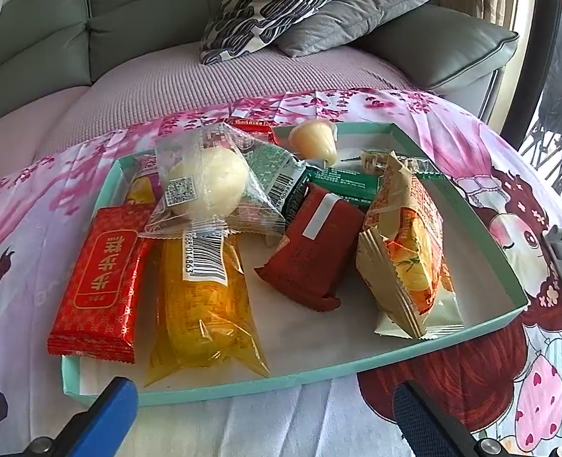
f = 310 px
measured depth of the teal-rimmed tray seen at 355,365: 141 millimeters
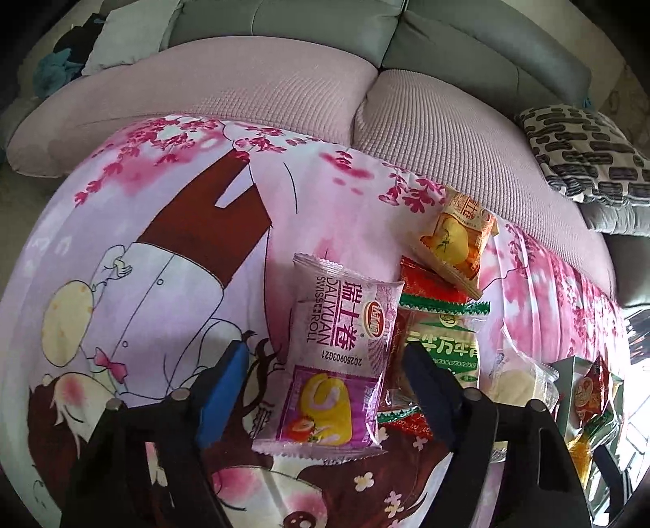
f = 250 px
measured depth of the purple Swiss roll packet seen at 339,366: 107 millimeters
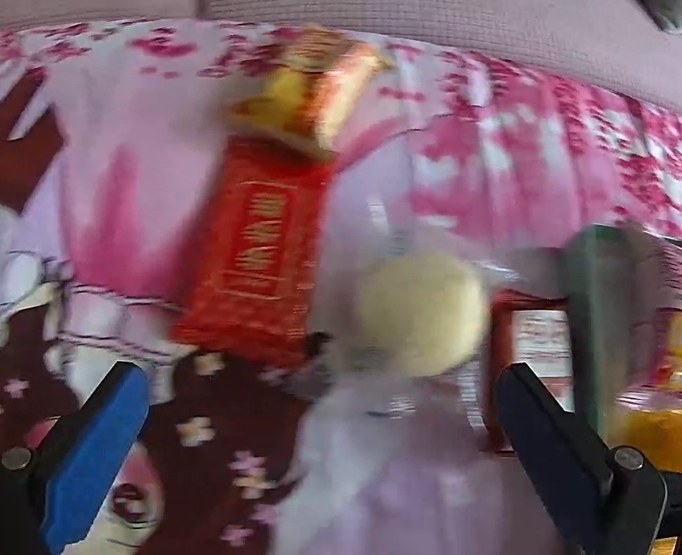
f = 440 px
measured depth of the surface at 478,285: 171 millimeters
